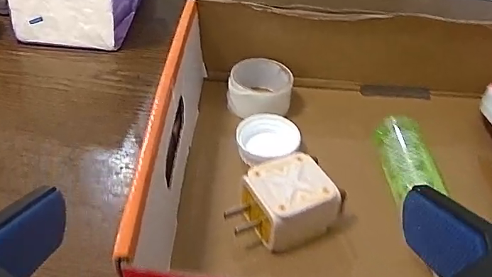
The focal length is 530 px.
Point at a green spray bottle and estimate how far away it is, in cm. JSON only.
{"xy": [410, 162], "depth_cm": 31.7}
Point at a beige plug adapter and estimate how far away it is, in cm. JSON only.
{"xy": [292, 206], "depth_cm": 27.0}
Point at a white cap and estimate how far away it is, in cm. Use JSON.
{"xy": [269, 140], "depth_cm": 33.8}
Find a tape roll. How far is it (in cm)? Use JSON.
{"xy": [260, 87], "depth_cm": 39.7}
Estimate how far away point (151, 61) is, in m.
0.438
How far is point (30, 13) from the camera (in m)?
0.432
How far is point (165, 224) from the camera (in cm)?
26.6
